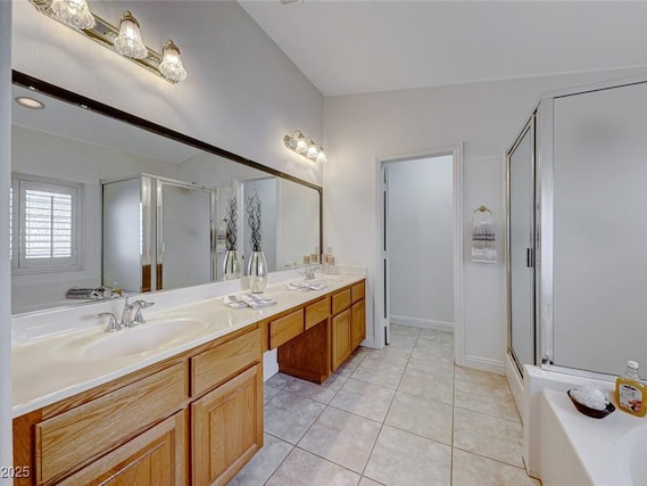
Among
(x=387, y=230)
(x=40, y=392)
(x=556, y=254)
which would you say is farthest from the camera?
(x=387, y=230)

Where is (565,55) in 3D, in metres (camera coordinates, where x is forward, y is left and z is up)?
(2.06, -1.95, 1.51)

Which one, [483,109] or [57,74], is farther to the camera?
[483,109]

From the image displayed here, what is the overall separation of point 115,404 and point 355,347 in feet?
6.72

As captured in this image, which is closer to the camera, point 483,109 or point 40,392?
point 40,392

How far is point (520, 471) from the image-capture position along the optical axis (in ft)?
4.37

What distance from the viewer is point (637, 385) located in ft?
3.60

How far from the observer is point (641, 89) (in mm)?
1356

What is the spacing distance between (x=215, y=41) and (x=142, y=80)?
0.65m

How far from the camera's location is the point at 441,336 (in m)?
3.17

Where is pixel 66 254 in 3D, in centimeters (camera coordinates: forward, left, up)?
(112, 106, -5)

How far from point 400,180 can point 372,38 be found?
1839mm

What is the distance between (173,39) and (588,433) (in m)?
2.68

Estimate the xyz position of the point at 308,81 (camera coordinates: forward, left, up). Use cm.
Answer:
(273, 14, 167)

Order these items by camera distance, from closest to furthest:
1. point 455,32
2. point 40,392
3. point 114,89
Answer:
point 40,392, point 114,89, point 455,32

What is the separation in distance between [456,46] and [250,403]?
2.85 m

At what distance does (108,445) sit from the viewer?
795 millimetres

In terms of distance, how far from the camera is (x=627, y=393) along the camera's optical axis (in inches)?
43.9

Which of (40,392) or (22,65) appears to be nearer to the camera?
(40,392)

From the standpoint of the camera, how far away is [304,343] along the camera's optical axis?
224 centimetres

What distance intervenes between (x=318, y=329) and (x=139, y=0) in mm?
2227

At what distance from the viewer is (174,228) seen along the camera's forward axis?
153cm

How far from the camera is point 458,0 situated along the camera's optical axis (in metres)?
1.69
